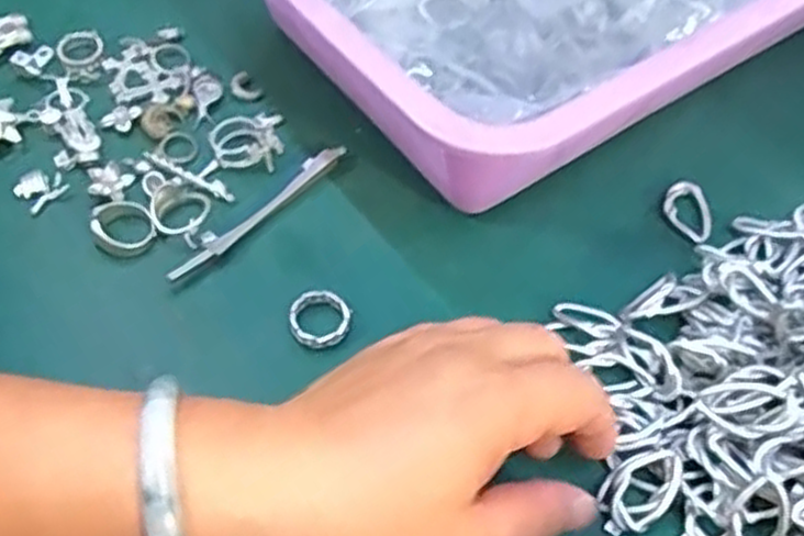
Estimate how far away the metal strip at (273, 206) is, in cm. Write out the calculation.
Opposite edges: (173, 282), (343, 146)
True size ~ 9.6 cm
Apparent size = sqrt((343 - 173)**2 + (282 - 146)**2) = 218 px
Focal length ~ 830 px
Distance from the camera = focal length * true size / apparent size = 830 * 9.6 / 218 = 36.6 cm
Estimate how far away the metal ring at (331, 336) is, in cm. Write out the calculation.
Opposite edges: (287, 320), (352, 320)
True size ~ 2.6 cm
Apparent size = 352 - 287 = 65 px
Distance from the camera = focal length * true size / apparent size = 830 * 2.6 / 65 = 33.2 cm
